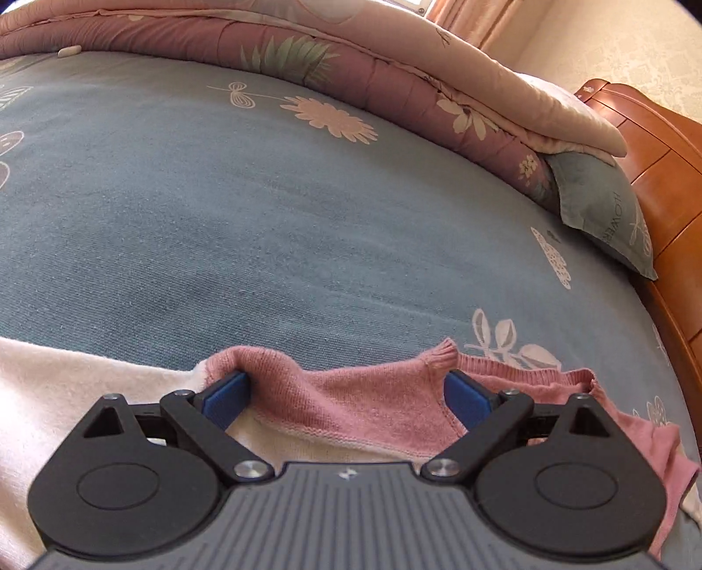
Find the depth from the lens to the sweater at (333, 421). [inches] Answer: 5.5
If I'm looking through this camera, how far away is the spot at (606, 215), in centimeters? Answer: 52.2
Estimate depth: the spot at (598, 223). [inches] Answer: 20.9
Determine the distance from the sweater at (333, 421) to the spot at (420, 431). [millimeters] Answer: 53
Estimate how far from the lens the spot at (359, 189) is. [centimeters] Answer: 30.9
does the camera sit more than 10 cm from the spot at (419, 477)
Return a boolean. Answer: false
